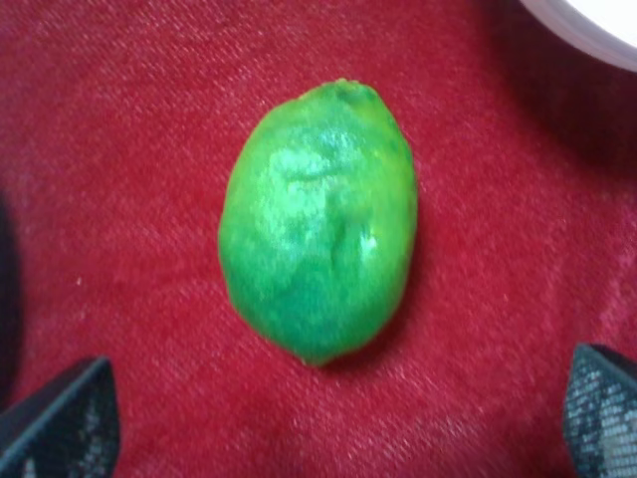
**Question:** From the camera's viewpoint, is the spot at (314, 135) closer in than the spot at (410, 361)? (yes/no)
**Answer:** Yes

**Question:** Is the camera more than 4 in away from the spot at (444, 420)? (yes/no)
**Answer:** Yes

**Question:** Let me know the depth of the spot at (447, 353). Measure in inches. A rough figure will do.
**Answer:** Somewhere near 9 in.

